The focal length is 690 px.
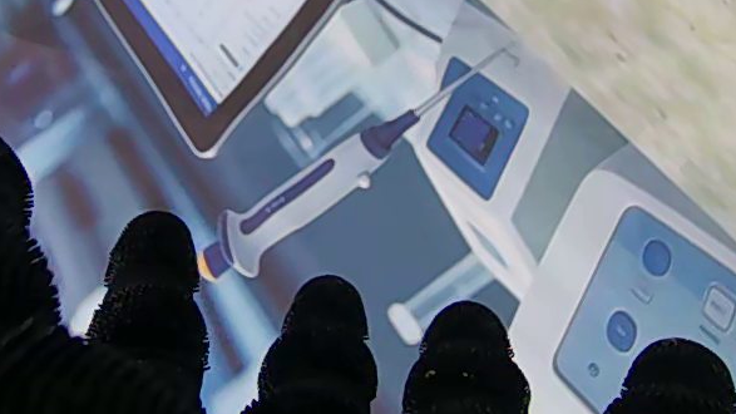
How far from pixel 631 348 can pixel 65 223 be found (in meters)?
0.65

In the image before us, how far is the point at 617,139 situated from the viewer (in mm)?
696

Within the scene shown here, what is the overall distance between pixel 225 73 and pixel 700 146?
0.55 metres

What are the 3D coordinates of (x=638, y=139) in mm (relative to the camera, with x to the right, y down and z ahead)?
(224, -59, 602)

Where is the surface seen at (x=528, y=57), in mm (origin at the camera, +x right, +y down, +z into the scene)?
(169, -162, 742)

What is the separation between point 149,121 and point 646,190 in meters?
0.57

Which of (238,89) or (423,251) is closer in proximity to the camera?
(423,251)

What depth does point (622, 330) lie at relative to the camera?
63.8cm

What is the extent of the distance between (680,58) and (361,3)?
1.567 feet

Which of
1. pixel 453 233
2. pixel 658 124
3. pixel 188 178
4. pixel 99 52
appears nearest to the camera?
pixel 658 124

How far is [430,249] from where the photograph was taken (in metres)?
0.70

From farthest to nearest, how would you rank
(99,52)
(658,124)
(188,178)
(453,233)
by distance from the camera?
(99,52) → (188,178) → (453,233) → (658,124)

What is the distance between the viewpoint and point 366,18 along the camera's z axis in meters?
0.81

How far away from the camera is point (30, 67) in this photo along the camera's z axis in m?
0.94

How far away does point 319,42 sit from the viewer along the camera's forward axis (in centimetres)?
81.4

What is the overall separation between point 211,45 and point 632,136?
520 mm

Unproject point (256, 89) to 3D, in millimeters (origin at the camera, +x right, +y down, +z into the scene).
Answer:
(-138, -145, 822)

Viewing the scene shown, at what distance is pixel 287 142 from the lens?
2.588ft

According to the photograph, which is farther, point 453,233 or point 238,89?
point 238,89

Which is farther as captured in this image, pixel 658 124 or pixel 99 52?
pixel 99 52

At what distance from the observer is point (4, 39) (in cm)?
97.3

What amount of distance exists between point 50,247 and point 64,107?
0.20m

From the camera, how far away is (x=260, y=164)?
791 millimetres
